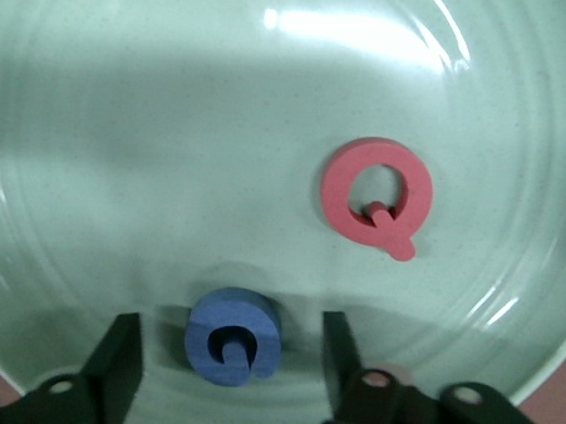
The straight-line distance between the gripper tips and the mint green plate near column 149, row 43 is 3.9 inches.
